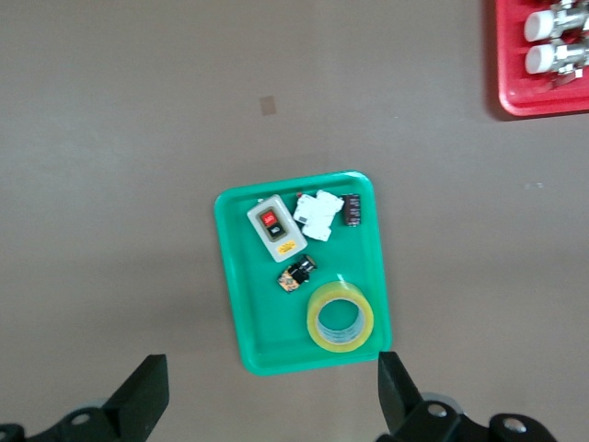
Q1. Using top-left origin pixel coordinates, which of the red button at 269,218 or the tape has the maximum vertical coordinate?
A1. the tape

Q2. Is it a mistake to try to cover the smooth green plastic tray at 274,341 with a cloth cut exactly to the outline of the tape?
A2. yes

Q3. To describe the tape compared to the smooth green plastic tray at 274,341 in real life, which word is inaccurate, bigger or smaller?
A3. bigger

